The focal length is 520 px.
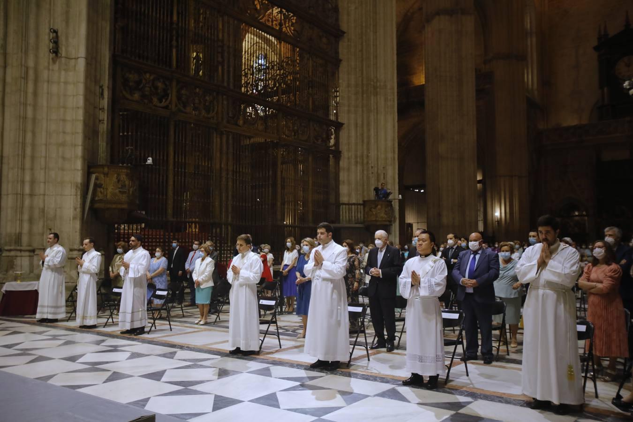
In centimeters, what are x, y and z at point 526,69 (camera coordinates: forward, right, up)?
(3281, 1330, 897)

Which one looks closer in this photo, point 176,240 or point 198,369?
point 198,369

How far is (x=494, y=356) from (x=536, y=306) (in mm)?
2848

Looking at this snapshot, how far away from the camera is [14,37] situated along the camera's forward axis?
40.4 feet

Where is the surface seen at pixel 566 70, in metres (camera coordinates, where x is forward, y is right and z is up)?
(33.88, 16.33, 9.17)

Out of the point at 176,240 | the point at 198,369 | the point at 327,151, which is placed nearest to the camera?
the point at 198,369

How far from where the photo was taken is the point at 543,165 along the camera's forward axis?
3250 cm

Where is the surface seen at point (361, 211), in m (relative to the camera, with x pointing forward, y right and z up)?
(21.00, 1.81, -0.03)

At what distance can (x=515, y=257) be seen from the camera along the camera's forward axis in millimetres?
14094

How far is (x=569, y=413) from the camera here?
4.89 metres

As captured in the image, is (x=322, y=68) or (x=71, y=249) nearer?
(x=71, y=249)

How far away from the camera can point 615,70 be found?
3098cm

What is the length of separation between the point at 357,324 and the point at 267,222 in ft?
28.8

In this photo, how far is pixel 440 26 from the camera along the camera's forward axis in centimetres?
2417

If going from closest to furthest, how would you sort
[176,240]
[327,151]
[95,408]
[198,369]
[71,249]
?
[95,408], [198,369], [71,249], [176,240], [327,151]

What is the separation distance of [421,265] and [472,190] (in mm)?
18474

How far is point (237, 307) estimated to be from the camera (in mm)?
7734

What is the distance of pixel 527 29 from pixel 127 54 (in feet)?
90.4

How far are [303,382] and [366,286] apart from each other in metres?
3.16

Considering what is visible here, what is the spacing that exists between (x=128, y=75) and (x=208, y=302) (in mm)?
7137

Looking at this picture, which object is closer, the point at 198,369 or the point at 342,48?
the point at 198,369

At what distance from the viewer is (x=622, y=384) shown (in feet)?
16.4

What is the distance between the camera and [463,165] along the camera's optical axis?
23.5 metres
